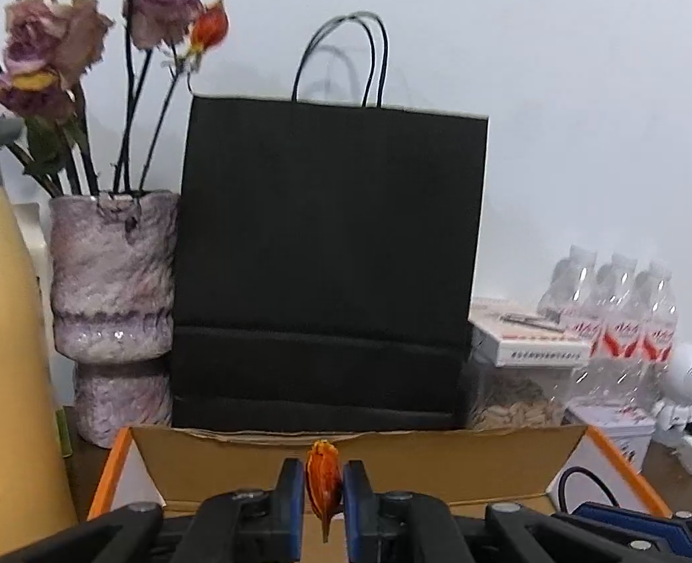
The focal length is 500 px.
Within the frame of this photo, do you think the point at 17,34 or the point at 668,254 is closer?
the point at 17,34

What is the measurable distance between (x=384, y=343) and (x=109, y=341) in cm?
23.7

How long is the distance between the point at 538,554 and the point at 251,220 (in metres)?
0.362

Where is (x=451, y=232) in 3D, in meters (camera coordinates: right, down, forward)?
(0.087, -0.041, 0.403)

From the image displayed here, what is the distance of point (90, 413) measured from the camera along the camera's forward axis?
411mm

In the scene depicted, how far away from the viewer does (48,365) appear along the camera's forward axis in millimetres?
268

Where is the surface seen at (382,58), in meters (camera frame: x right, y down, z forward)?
(0.040, -0.237, 0.485)

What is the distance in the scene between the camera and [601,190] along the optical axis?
1.736 feet

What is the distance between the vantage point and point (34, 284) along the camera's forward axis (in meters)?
0.256

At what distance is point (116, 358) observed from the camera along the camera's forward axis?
38.8 cm

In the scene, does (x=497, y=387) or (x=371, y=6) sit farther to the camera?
(x=371, y=6)

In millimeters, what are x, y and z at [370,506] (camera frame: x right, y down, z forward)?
(6, 51, 104)

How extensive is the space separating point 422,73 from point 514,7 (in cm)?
14.9

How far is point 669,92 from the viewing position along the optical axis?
514mm

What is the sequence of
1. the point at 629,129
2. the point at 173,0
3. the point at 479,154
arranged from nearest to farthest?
the point at 173,0 < the point at 479,154 < the point at 629,129

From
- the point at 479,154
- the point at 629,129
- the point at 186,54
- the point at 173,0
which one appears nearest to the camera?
the point at 186,54

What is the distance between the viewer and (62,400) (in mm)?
433

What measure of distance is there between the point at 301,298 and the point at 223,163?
13.1 centimetres

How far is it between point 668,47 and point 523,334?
47.6 cm

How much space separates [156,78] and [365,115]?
0.765ft

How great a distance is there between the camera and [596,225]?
1.758 ft

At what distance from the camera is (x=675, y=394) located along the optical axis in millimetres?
525

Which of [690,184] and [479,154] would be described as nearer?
[479,154]
